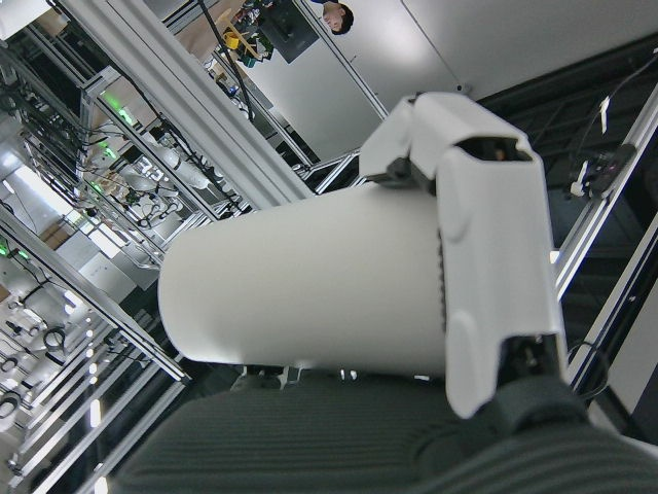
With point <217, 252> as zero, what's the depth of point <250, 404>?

approx. -1.8 in

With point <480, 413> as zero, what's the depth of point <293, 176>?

approx. 18.1 in

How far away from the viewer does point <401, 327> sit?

approx. 5.0 in

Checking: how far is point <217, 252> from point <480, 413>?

approx. 4.1 in

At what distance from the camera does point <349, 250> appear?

approx. 5.2 in

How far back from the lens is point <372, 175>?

approx. 5.3 in

